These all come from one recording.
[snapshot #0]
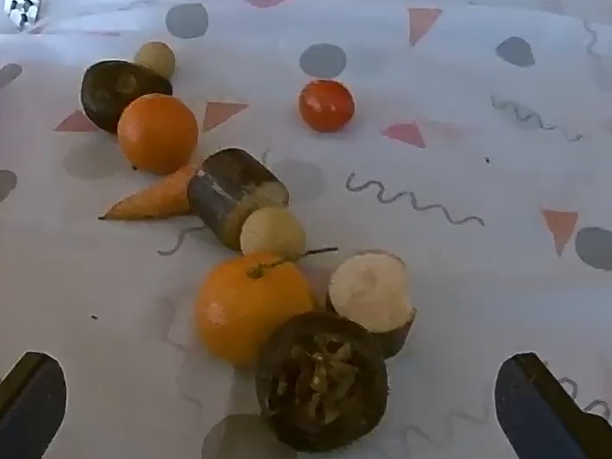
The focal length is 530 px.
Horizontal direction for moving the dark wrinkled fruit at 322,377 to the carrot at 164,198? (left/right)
Left
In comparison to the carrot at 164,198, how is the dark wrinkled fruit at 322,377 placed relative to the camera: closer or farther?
Closer
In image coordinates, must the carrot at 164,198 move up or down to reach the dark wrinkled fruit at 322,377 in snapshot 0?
Down
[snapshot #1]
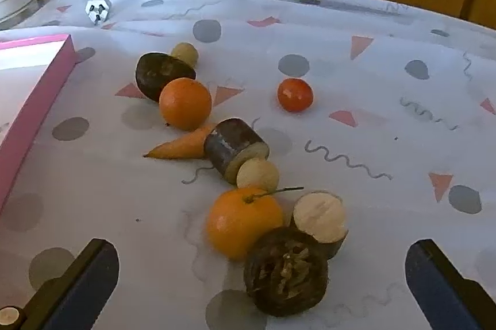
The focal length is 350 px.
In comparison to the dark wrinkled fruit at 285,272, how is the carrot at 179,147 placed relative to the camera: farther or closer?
Farther
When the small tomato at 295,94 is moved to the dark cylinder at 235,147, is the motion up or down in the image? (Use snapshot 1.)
Down
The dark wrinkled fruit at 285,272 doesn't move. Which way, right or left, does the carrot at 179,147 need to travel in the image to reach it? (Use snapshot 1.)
Right
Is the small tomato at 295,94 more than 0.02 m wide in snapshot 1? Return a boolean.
True
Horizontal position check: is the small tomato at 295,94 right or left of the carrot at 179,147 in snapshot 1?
Right
